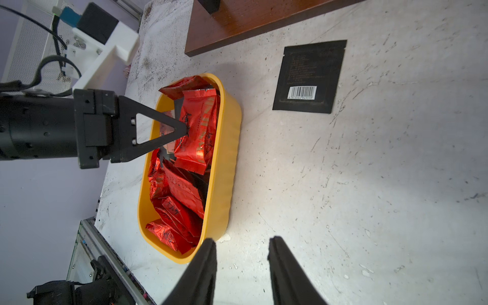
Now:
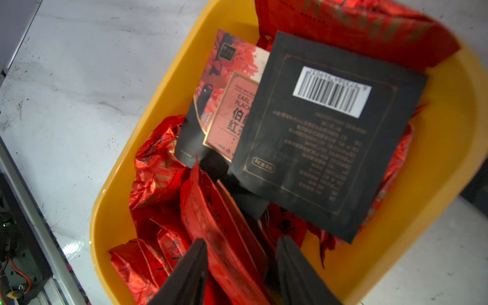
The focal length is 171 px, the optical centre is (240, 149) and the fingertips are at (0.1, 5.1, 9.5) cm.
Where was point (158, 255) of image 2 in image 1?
[163, 209]
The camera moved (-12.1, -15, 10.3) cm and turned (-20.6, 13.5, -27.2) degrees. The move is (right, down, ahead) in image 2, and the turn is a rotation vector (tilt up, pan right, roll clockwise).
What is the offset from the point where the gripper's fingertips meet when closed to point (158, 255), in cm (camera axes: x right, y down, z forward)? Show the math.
In image 1: (163, 209)
Lens distortion: small
Without the rotation = (163, 209) rotated by (20.6, -13.5, 27.2) degrees = (104, 94)
Disparity in y = 94 - 255 = -161 px
Pixels from centre = 94 - 149 = -55 px
Depth = (focal length * move down - pixels from centre * move ahead) / disparity = (171 * (-15) - (-55) * 10.3) / (-161) = (-2565 - (-566.5)) / (-161) = -1998.5 / (-161) = 12.4 cm
Right of the camera ≈ -6.0 cm
Down from the camera ≈ 7.2 cm
Offset = (right, down, depth) - fingertips = (-6.0, 7.2, 12.4) - (0.1, 5.1, 9.5) = (-6.1, 2.1, 2.9) cm
Would closing now pinch that exact spot? no
